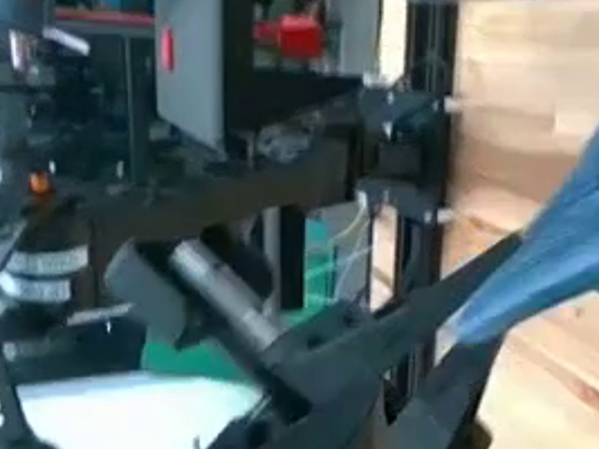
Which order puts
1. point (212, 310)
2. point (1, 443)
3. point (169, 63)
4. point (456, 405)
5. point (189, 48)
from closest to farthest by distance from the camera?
point (456, 405) < point (212, 310) < point (1, 443) < point (189, 48) < point (169, 63)

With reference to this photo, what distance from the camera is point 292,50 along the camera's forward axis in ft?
12.314

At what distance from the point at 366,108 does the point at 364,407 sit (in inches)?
29.82

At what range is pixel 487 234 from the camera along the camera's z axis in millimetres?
640

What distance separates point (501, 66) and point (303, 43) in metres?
3.220

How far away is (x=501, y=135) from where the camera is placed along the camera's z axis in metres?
0.610

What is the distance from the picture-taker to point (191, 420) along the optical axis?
3.617 m

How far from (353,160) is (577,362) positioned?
0.288m

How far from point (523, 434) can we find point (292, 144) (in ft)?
1.055

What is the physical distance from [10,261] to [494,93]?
0.392 meters

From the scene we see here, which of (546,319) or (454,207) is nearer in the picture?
(546,319)

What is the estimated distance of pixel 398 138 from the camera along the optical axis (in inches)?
27.91

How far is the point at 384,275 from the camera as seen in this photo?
0.856 metres

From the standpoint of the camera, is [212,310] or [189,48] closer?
[212,310]

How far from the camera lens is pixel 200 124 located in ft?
4.000

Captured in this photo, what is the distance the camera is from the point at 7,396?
0.361 m

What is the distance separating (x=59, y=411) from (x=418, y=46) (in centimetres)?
338.1

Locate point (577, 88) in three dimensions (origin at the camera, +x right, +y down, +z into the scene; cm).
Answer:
(20.0, -10.0, 50.6)

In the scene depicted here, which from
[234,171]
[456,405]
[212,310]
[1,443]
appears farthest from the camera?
[234,171]

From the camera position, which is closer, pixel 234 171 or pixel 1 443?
pixel 1 443

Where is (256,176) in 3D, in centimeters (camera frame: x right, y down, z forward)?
(-3.1, -3.8, 61.3)

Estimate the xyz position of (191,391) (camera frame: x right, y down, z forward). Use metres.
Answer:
(-0.514, 0.830, 3.744)

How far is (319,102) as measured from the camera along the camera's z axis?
1144 mm
